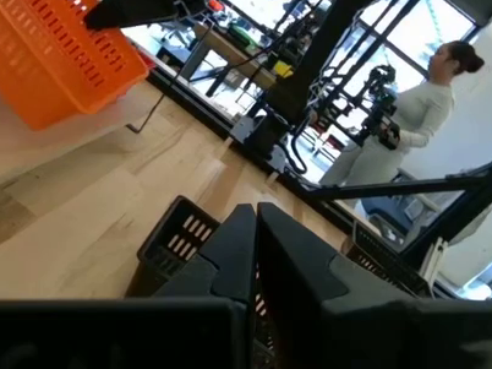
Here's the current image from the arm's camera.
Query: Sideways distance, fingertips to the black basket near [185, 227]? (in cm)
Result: left: 4.2
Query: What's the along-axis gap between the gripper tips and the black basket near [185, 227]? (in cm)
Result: 23.4
